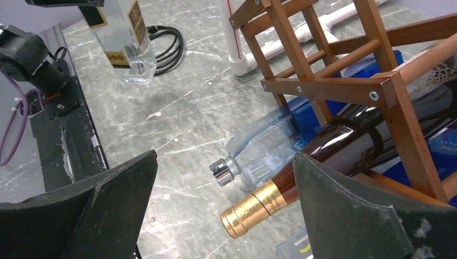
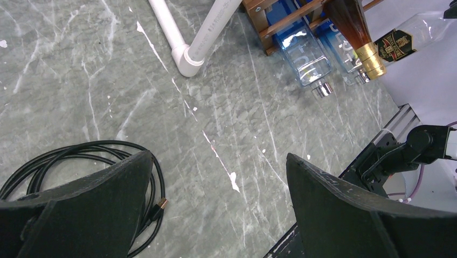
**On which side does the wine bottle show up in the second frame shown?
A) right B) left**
A

